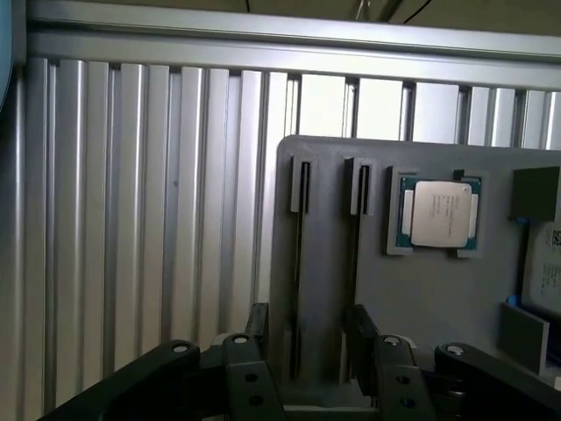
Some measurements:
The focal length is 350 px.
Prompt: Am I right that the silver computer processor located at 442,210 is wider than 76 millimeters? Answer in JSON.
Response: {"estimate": false}

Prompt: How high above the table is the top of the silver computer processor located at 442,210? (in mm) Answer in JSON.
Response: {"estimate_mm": 16}

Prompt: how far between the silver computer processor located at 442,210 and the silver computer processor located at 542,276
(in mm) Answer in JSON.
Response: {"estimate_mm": 76}

